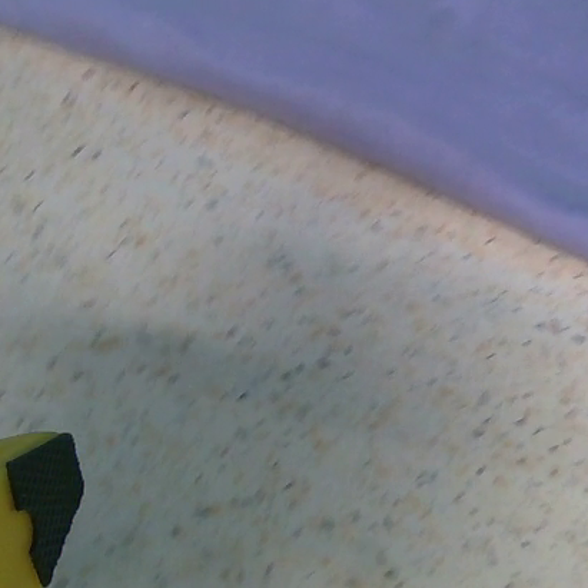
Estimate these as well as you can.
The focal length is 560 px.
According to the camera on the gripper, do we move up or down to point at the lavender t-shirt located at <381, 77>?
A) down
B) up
B
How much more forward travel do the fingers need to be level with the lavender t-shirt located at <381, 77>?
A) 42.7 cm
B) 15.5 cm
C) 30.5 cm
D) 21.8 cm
B
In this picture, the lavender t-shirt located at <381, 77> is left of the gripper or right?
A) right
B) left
A
